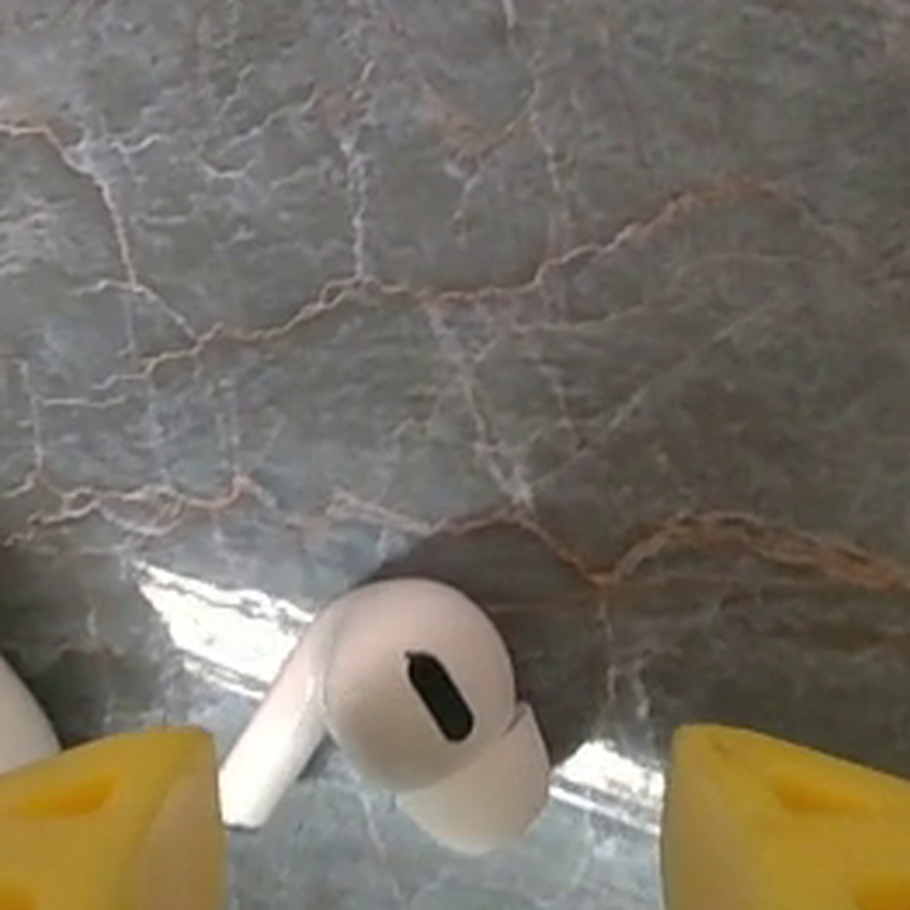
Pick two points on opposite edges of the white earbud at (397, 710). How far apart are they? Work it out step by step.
Actual span ≈ 2.3 cm
Opposite edges: (268, 695), (537, 727)
Span in pixels = √((537 − 268)² + (727 − 695)²) = 271 px
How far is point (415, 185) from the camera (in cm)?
11.1
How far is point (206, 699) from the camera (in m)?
0.13
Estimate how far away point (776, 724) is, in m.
0.10
